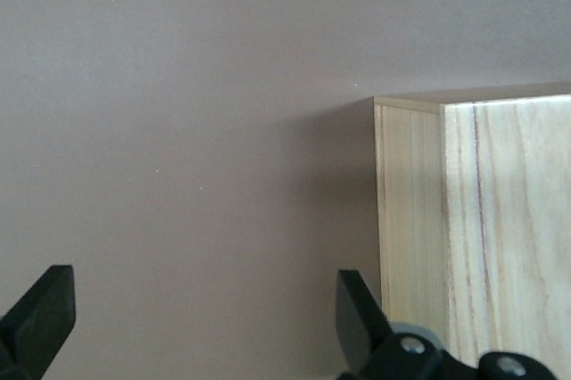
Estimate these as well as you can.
<question>Figure out whether the wooden box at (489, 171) lies left or right of the hand. Answer in a sentence.</question>
<answer>The lateral correction needed for the wooden box is to the right.</answer>
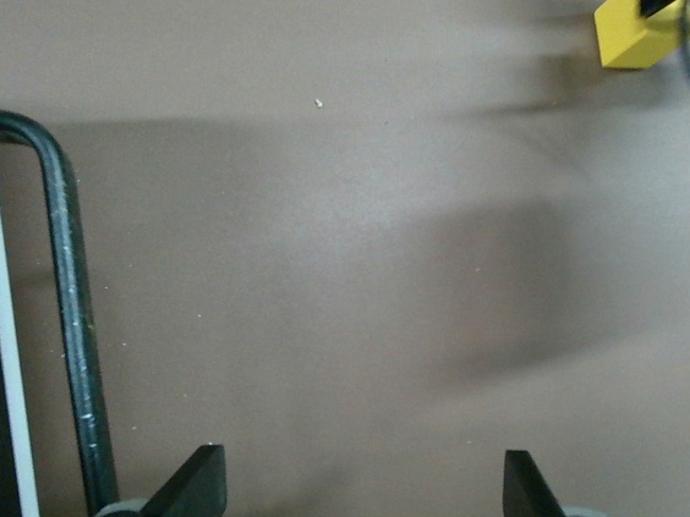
<question>Figure out whether the yellow block lies left or right of the hand. Answer in a sentence.</question>
<answer>The lateral correction needed for the yellow block is to the right.</answer>
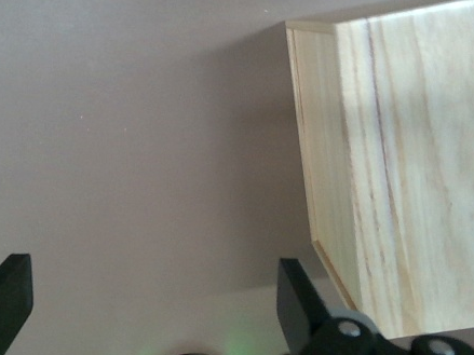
<question>Figure out whether the wooden box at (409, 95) lies left or right of the hand. Answer in a sentence.</question>
<answer>The lateral correction needed for the wooden box is to the right.</answer>
